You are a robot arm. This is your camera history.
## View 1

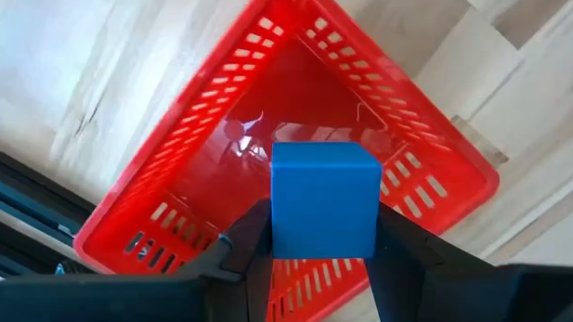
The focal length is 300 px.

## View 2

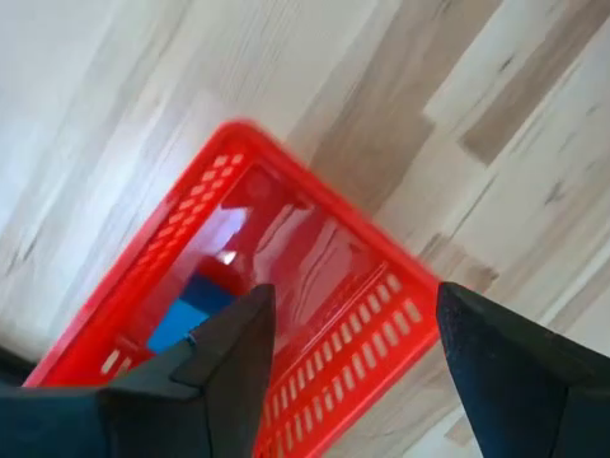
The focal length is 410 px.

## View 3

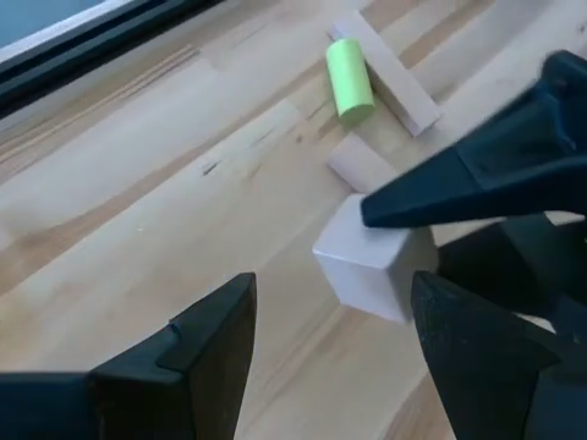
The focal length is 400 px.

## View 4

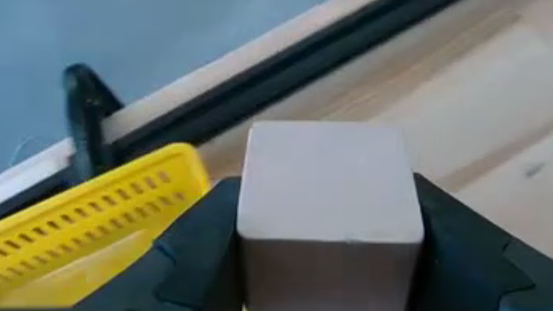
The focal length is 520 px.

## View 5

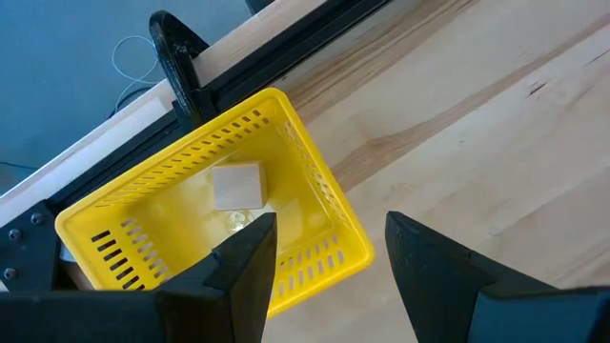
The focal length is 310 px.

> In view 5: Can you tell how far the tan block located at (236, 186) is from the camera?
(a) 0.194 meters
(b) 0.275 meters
(a)
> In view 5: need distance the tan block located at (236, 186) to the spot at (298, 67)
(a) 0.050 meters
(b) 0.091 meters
(b)
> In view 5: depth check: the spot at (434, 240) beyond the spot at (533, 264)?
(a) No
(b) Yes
(a)
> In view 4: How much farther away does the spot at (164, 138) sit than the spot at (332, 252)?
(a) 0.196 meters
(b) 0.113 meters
(a)
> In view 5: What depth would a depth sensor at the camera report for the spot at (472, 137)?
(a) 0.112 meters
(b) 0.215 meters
(b)
